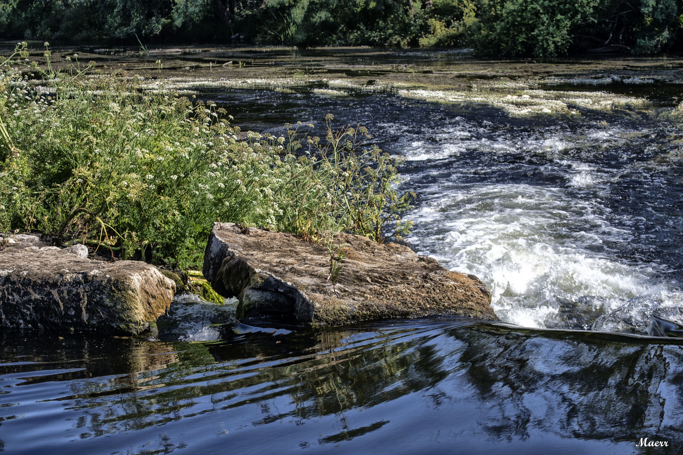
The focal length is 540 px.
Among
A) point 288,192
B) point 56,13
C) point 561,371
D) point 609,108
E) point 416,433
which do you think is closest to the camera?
point 416,433

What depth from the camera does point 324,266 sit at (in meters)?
4.14

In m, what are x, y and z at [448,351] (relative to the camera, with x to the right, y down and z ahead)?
(0.59, 0.68, 3.00)

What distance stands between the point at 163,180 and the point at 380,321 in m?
2.48

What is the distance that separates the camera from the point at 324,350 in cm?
313

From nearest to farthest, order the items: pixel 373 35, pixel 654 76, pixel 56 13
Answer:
pixel 654 76, pixel 373 35, pixel 56 13

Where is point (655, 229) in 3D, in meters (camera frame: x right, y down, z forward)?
(3.67, 0.03, 6.33)

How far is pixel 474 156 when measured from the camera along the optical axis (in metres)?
9.53

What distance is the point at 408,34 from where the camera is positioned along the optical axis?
31547 millimetres

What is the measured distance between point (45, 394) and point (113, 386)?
0.29 m

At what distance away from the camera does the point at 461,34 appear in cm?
2900

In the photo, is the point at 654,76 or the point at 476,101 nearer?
the point at 476,101

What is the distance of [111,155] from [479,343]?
3.49m

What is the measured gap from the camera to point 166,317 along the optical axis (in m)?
3.88

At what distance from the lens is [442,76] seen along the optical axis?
17766mm

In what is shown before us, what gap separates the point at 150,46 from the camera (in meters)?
34.2

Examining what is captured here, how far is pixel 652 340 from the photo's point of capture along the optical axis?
9.81ft

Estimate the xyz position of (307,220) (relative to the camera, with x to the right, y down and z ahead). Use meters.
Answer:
(-0.33, -0.06, 5.18)

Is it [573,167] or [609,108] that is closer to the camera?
[573,167]

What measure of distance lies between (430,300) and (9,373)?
8.43 ft

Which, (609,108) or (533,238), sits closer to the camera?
(533,238)

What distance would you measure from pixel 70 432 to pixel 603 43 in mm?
26058

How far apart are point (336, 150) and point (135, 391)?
13.6ft
